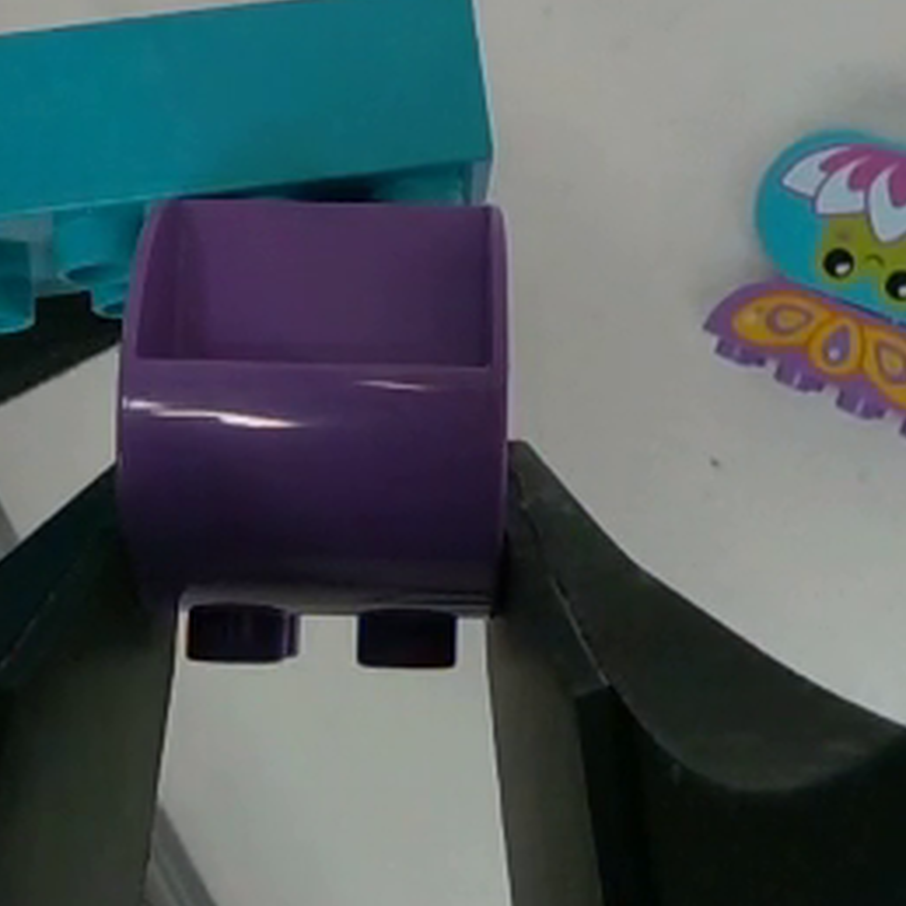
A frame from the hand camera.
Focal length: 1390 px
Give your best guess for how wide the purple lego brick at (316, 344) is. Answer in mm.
Roughly 32 mm.
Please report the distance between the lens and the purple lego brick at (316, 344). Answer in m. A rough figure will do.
Roughly 0.12 m.
